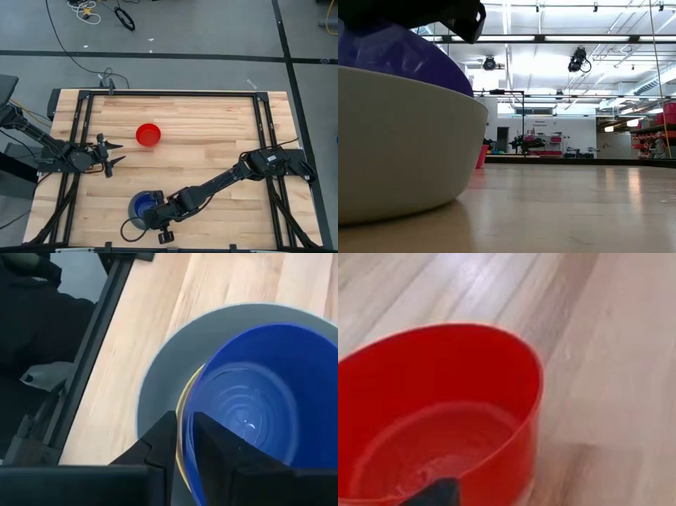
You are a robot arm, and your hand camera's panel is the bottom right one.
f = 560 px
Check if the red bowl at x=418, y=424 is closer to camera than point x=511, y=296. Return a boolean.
True

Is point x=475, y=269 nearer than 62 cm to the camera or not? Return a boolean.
True

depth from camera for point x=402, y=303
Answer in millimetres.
435 mm

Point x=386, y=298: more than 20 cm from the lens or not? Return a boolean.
True

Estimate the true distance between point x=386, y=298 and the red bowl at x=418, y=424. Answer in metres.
0.175 m

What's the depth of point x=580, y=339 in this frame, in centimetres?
34.6 cm

